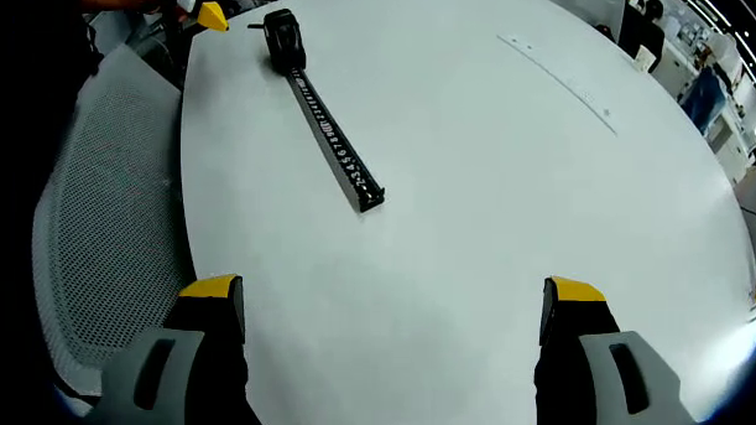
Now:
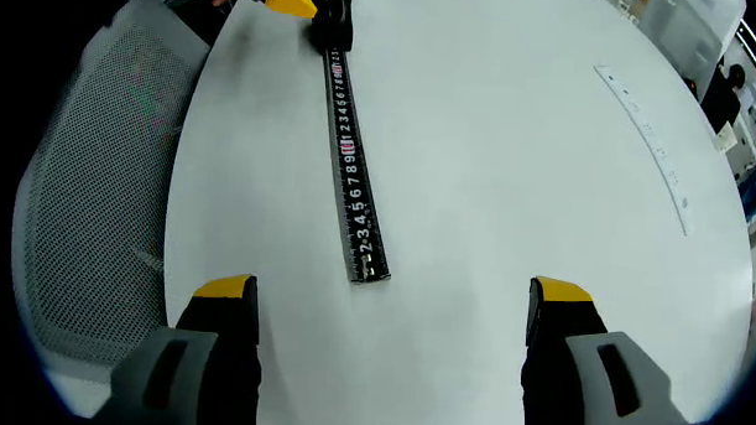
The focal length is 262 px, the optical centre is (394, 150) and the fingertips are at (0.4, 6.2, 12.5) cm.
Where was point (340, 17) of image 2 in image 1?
[294, 44]
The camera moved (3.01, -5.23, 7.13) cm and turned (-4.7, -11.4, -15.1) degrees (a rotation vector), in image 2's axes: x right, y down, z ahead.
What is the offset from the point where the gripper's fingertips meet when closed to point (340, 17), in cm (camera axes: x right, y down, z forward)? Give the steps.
Same point in image 1: (294, 44)
Lens distortion: too large to triangulate
Depth by eye ≈ 25.5 cm
Right of the camera ≈ -5.9 cm
Down from the camera ≈ -14.4 cm
From the fingertips = (right, down, depth) - fingertips = (-5.9, -14.4, 25.5) - (0.4, 6.2, 12.5) = (-6.3, -20.6, 13.0) cm
Between the fingers? no
